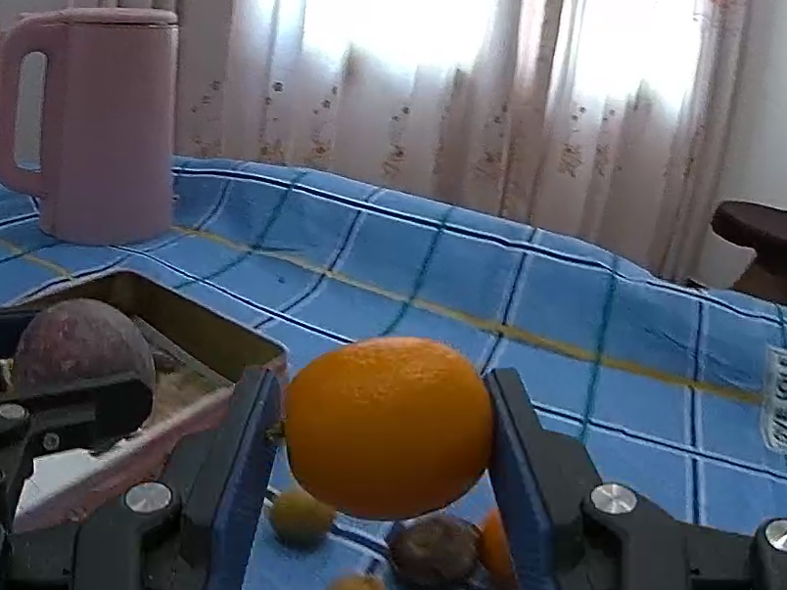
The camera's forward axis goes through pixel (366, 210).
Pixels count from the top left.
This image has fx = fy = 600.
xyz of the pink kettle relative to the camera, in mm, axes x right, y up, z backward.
(-244, 44, -505)

